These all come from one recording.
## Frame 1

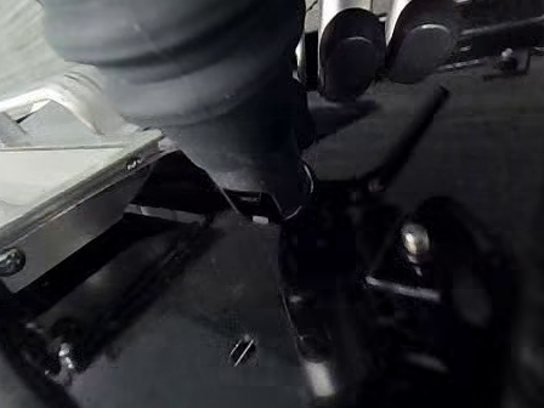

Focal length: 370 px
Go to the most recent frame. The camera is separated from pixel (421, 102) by 14.4 cm.
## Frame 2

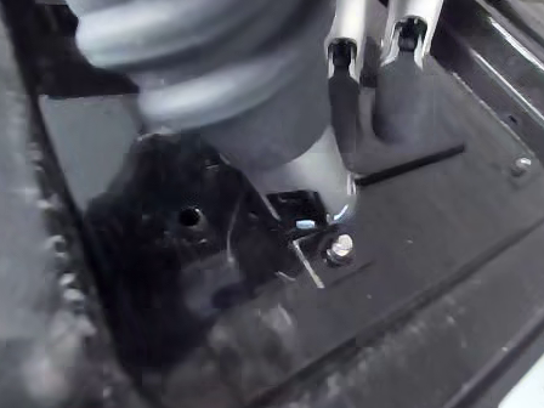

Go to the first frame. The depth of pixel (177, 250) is 11.4 cm.
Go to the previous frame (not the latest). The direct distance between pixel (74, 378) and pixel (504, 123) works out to 13.7 cm.
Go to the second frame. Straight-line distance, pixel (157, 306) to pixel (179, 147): 4.1 cm.
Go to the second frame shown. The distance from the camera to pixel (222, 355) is 9.4 cm.
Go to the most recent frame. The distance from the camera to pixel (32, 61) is 6.7 cm.
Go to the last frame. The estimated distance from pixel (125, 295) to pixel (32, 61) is 5.0 cm.
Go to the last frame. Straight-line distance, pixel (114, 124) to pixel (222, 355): 6.8 cm.
